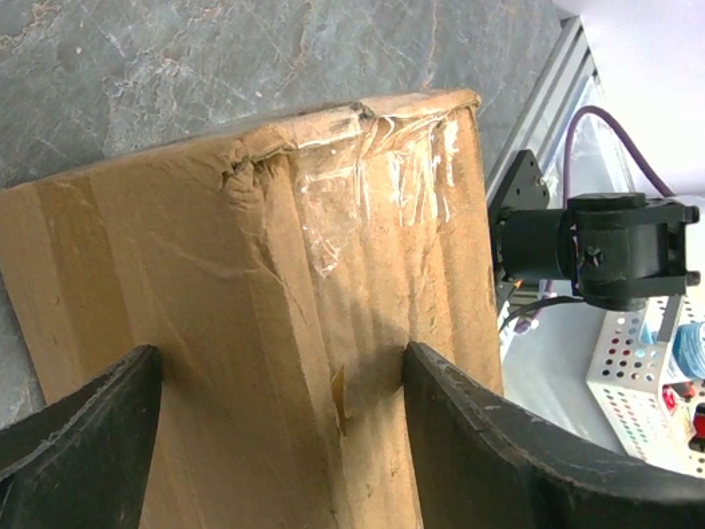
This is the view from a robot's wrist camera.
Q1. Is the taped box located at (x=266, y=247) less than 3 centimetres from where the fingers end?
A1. No

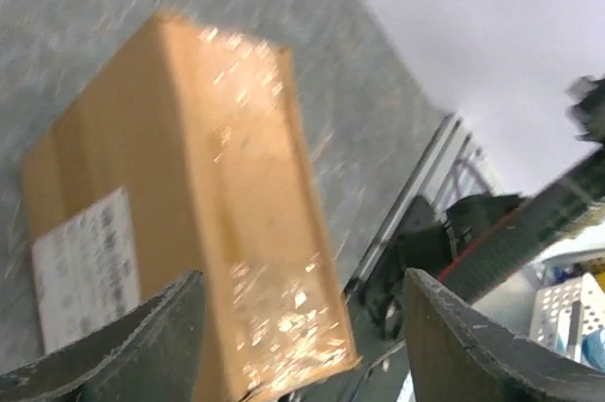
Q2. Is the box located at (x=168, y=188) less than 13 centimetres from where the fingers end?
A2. Yes

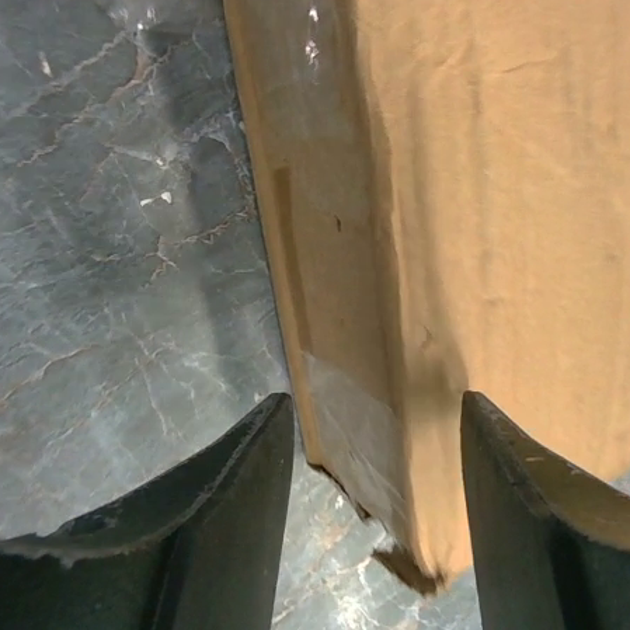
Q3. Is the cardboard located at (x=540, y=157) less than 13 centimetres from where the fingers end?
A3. Yes

